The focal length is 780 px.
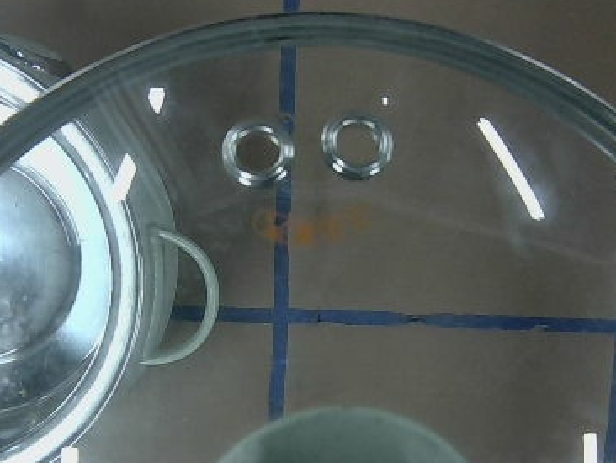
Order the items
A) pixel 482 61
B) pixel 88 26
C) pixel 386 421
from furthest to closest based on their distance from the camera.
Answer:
pixel 88 26 → pixel 482 61 → pixel 386 421

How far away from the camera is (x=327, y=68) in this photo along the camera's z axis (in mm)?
491

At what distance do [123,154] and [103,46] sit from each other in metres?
0.169

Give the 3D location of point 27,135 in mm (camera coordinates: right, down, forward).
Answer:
(-71, -24, 199)

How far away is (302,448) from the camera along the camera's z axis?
0.527ft

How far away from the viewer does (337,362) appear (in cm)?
52.6

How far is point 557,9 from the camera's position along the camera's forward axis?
515mm

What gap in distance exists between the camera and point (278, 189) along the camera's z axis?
51.4cm

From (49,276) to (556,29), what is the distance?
358 mm

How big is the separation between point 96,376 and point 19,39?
227mm

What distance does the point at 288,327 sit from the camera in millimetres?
523

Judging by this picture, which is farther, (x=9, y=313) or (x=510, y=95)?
(x=9, y=313)

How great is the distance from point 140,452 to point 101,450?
2.6 centimetres

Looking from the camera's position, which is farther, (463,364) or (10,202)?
(463,364)

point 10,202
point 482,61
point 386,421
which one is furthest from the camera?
point 10,202

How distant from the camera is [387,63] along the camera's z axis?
48.4 cm

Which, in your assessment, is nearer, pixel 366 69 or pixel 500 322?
pixel 366 69

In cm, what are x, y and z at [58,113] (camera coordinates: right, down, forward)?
(-6.3, -3.0, 19.8)

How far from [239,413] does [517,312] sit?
0.662ft

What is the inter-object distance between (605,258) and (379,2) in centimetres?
22.7

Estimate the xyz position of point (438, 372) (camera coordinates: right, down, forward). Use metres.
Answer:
(0.089, 0.097, 0.530)

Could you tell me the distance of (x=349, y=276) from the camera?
0.523 metres

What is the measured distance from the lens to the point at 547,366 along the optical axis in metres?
0.532
